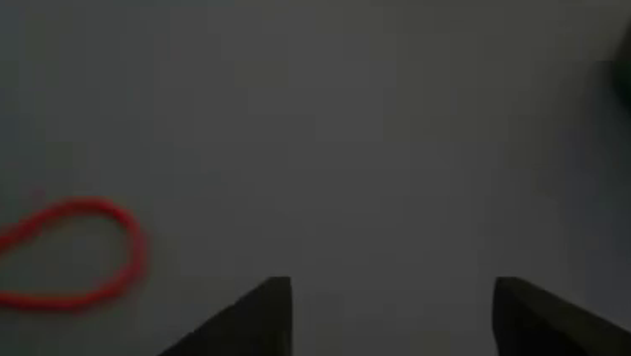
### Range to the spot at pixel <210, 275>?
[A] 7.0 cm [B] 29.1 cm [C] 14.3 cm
[C] 14.3 cm

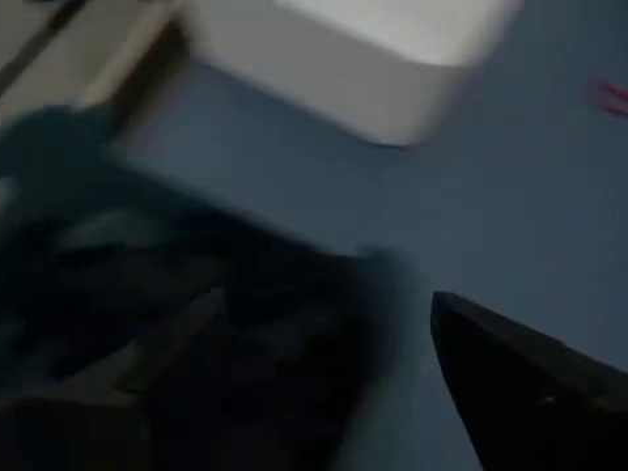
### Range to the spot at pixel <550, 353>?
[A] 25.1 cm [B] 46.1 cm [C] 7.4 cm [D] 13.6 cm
[C] 7.4 cm

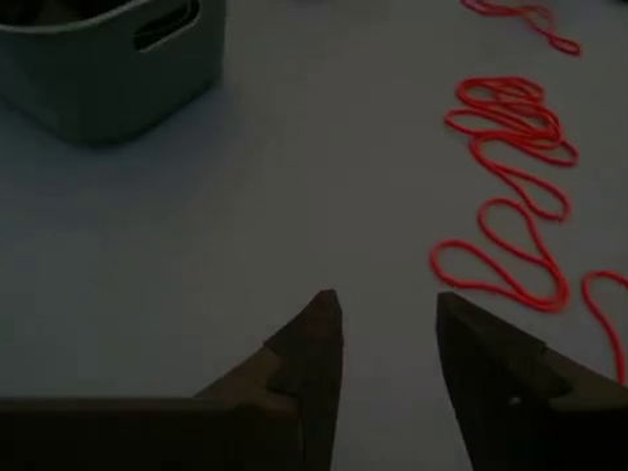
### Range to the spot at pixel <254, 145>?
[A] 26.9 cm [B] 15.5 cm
[A] 26.9 cm

